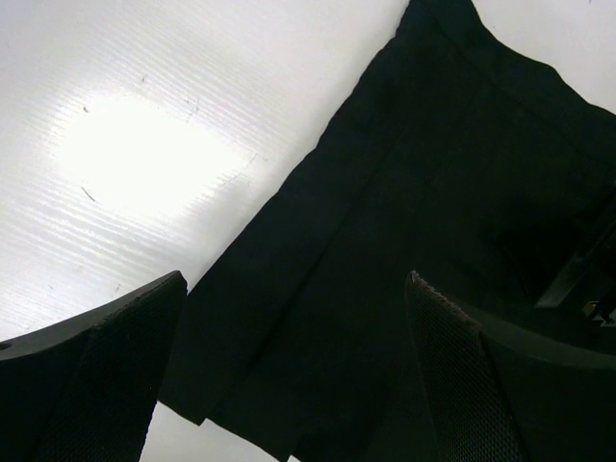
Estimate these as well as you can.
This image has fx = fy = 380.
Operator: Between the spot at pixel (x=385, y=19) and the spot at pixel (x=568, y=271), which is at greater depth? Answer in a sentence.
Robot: The spot at pixel (x=385, y=19) is further.
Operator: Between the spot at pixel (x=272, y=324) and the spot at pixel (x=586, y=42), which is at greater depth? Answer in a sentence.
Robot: The spot at pixel (x=586, y=42) is further.
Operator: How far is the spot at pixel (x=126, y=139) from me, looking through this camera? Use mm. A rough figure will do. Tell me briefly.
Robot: About 263 millimetres from the camera.
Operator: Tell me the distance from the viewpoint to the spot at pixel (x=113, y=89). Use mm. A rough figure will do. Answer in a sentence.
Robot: Its depth is about 259 millimetres.
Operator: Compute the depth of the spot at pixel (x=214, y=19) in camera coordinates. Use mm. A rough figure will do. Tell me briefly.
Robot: Roughly 270 millimetres from the viewpoint.
